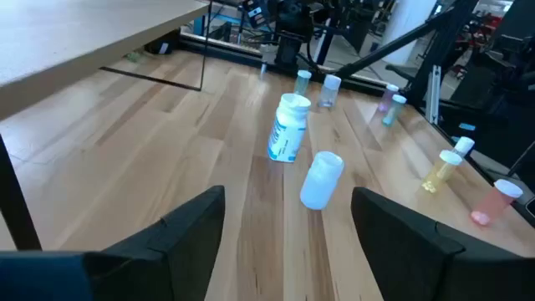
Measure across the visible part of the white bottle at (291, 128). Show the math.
Physical span ≈ 4.0 cm
Edges: (274, 124), (304, 132)
Span in pixels = √((304 − 274)² + (132 − 124)²) = 31 px
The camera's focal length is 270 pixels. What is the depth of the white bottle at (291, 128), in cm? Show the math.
Depth = focal length × physical span ÷ span in pixels = 270 × 4.0 ÷ 31 = 34.8 cm
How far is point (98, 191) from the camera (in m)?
0.260
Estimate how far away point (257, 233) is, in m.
0.264
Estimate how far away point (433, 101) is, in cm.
66.5
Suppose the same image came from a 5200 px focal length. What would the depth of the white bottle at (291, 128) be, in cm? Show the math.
Depth = focal length × physical span ÷ span in pixels = 5200 × 4.0 ÷ 31 = 671.0 cm
